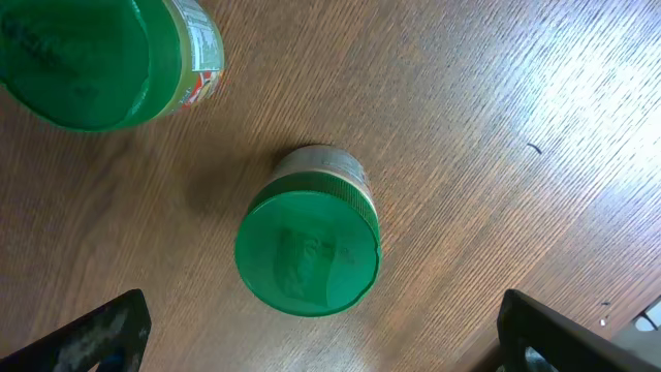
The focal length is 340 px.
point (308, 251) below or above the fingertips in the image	above
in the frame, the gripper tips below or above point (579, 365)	above
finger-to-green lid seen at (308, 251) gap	5 cm
